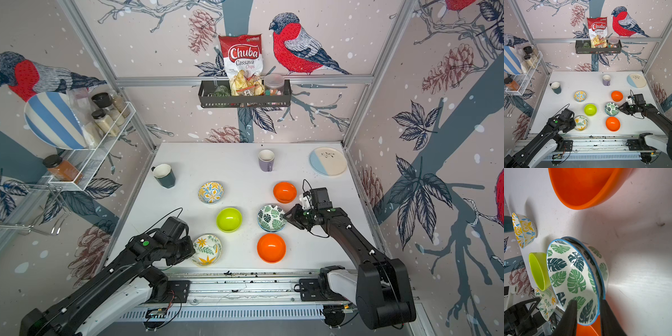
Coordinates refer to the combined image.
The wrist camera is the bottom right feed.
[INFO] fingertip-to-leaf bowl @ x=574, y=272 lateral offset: 0.029 m left.
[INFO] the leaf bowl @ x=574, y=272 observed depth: 0.193 m.
